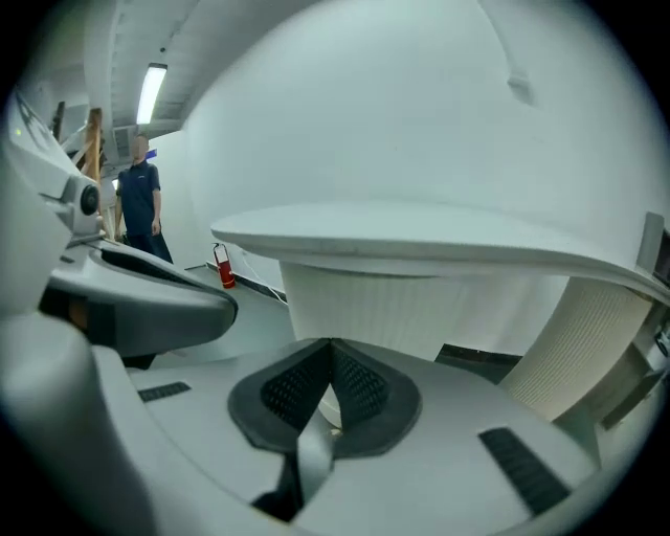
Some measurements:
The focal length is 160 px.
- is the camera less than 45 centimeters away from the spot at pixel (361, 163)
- no
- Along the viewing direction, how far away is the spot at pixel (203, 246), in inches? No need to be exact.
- 74 inches
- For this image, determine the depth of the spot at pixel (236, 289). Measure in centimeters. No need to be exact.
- 141 centimeters
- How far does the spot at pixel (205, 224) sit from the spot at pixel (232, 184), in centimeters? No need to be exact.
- 96 centimeters
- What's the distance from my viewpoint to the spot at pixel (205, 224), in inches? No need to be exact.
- 63 inches
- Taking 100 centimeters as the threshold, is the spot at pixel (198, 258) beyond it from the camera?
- yes
